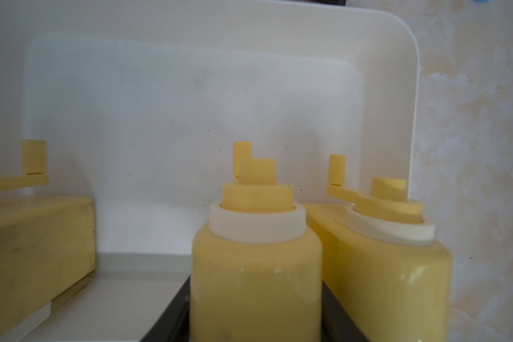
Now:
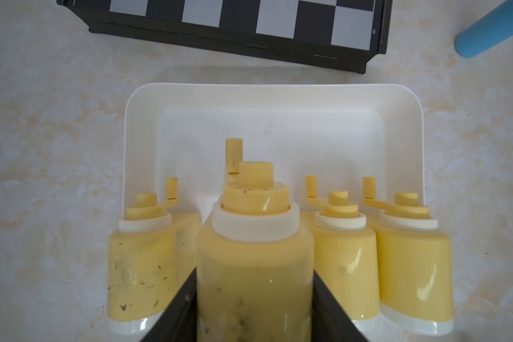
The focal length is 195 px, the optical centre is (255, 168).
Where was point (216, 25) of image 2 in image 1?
out of view
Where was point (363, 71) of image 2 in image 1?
[342, 4]
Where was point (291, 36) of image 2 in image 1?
out of view
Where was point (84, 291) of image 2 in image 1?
out of view
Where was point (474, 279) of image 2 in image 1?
[454, 287]
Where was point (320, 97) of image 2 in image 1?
[275, 30]
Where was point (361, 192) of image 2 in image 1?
[325, 176]
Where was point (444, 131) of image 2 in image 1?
[439, 101]
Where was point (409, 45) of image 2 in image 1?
out of view
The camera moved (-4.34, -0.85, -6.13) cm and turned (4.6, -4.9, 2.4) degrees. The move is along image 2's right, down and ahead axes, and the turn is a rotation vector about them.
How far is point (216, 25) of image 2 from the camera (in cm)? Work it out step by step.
Match in image 1: out of view, so can't triangulate
Depth: about 18.2 cm
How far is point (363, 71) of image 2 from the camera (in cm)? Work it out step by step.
Match in image 1: (342, 4)
Lens distortion: small, but non-square pixels can throw off triangulation
Depth: about 21.2 cm
